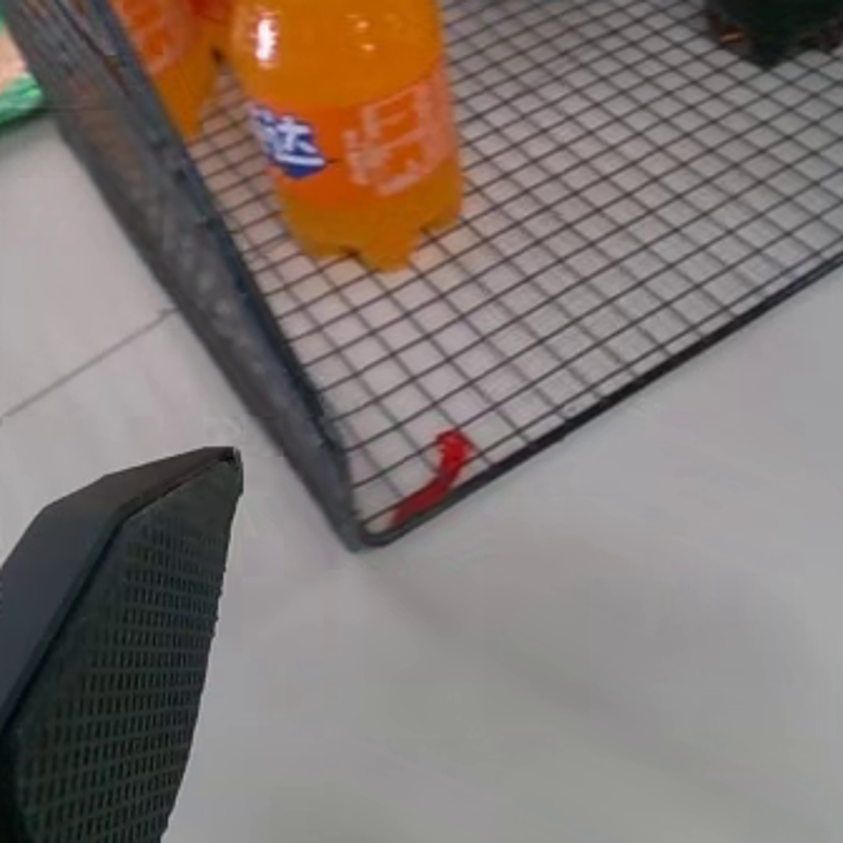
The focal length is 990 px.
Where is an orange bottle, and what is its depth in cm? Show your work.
Location: (347, 26)
Endpoints: (230, 41), (435, 2)
Size in pixels = sqrt((435 - 230)^2 + (41 - 2)^2) = 209 px
Physical size: about 5.8 cm
Depth = focal length * physical size / size in pixels = 990 * 5.8 / 209 = 27.5 cm
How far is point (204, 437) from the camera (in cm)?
28.9
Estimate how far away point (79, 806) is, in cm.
6.6
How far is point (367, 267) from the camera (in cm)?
32.8
